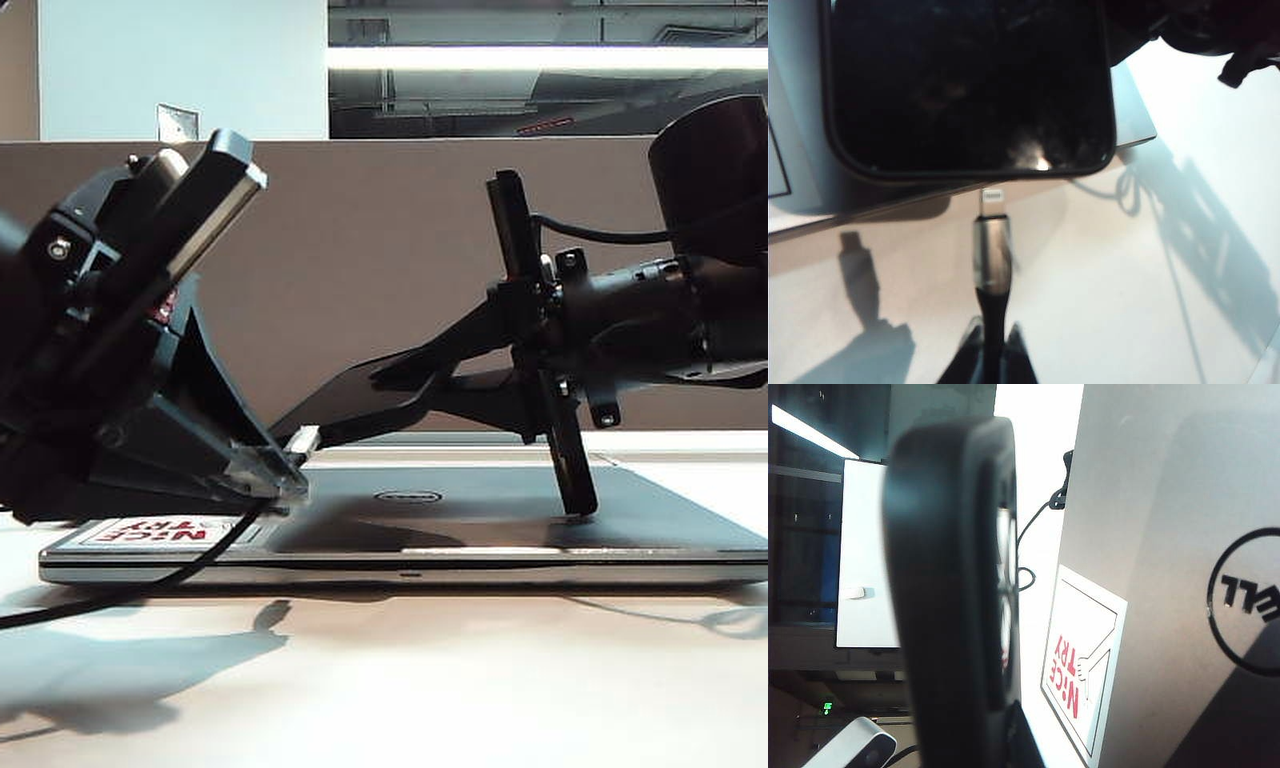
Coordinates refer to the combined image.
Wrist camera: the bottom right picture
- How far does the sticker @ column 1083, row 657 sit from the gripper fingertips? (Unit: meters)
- 0.116 meters.
